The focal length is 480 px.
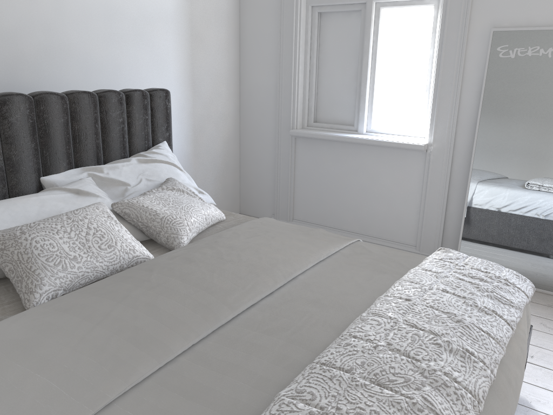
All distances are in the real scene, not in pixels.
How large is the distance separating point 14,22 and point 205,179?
1794 mm

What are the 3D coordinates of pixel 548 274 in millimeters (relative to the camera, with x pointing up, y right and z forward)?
(-417, 1660, 2918)

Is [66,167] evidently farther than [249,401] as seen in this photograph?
Yes

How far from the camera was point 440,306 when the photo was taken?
1461mm

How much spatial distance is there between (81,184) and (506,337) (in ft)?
6.03

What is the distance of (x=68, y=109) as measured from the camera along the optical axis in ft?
7.58

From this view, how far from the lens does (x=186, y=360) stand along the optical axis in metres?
1.28

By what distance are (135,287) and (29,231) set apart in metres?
0.46

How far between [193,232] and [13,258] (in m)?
0.74

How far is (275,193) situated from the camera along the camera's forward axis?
4093 mm

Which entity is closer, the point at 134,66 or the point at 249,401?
the point at 249,401

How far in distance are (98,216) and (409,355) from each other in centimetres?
127

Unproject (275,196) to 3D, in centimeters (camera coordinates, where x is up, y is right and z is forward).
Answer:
(8, -1, 410)

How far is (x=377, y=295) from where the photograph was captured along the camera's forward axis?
5.35 feet

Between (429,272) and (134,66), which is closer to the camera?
(429,272)

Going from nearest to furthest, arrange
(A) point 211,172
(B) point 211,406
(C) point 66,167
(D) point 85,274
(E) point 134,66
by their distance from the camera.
(B) point 211,406 → (D) point 85,274 → (C) point 66,167 → (E) point 134,66 → (A) point 211,172

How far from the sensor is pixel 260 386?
116cm

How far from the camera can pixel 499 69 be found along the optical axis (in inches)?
114

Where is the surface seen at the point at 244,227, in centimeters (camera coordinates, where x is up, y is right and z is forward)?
(-10, -15, 220)

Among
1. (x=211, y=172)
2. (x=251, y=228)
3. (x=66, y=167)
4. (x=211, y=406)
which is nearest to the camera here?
(x=211, y=406)

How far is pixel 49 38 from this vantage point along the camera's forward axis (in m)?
2.67

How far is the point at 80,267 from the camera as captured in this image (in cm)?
166

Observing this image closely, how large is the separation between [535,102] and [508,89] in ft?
0.55
